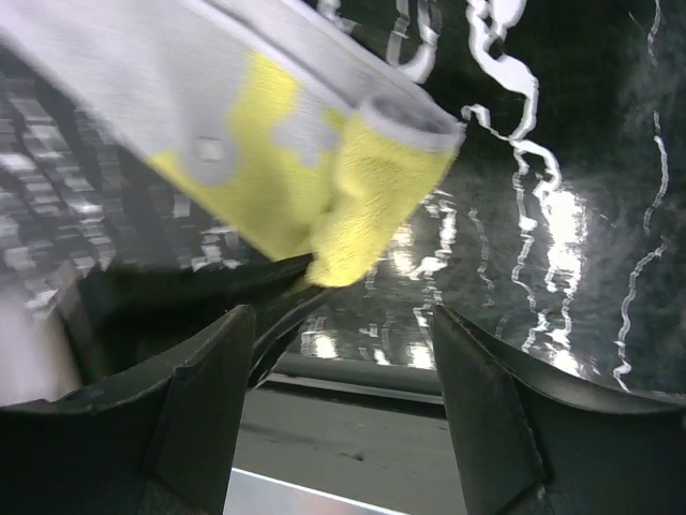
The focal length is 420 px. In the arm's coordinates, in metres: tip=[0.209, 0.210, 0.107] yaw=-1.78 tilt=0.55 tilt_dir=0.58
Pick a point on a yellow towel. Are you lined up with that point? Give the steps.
Yellow towel: at (370, 204)
Spot straight below the gripper: (417, 216)
Offset right in the picture ≈ -0.011 m
Offset up in the picture ≈ 0.021 m
Picture right, in the arm's axes = (cos(yaw), sin(yaw)) = (cos(-1.78), sin(-1.78)) = (-0.208, -0.978)
Picture up, in the arm's axes = (-sin(yaw), cos(yaw)) = (0.978, -0.208)
Move = offset right · picture right + offset up · picture up = -0.011 · (-0.208, -0.978) + 0.021 · (0.978, -0.208) = (0.023, 0.006) m
Target = tip + move = (0.209, 0.210) + (0.023, 0.006) = (0.232, 0.216) m
Distance to move = √(0.023² + 0.006²) = 0.024 m
Lined up (within 0.02 m)? 0.024 ≥ 0.02, so no
